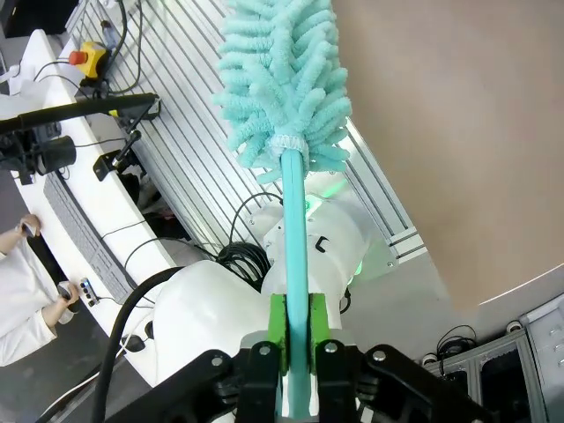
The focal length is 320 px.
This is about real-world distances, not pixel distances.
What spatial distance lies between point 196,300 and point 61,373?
199.9 centimetres

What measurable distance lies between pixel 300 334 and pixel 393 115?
335mm

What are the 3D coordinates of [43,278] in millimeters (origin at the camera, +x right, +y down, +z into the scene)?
(-992, 249, 1056)

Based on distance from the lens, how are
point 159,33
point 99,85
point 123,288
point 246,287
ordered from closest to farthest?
point 246,287, point 159,33, point 99,85, point 123,288

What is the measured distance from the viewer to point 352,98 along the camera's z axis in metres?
0.386

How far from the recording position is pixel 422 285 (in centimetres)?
133.0

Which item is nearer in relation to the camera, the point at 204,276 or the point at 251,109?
the point at 251,109

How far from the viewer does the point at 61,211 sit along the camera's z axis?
0.784 metres

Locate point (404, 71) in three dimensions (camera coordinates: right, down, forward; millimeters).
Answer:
(156, -183, 347)

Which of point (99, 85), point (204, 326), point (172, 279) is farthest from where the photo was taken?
point (99, 85)

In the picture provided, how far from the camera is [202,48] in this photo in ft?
1.883

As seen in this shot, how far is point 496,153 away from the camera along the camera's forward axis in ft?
1.105

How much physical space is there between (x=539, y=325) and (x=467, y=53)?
57.36 inches

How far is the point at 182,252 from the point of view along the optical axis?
779mm

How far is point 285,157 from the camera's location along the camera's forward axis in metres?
0.135

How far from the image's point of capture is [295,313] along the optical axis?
0.128 meters

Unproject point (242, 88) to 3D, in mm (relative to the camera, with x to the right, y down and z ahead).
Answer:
(-18, -63, 144)

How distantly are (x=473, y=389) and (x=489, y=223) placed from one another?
46.44 inches

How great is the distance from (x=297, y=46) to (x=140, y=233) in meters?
0.654

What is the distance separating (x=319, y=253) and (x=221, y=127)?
0.345 metres

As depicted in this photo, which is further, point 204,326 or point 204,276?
point 204,276

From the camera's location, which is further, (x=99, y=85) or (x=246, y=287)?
(x=99, y=85)

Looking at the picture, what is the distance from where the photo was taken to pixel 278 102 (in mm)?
137
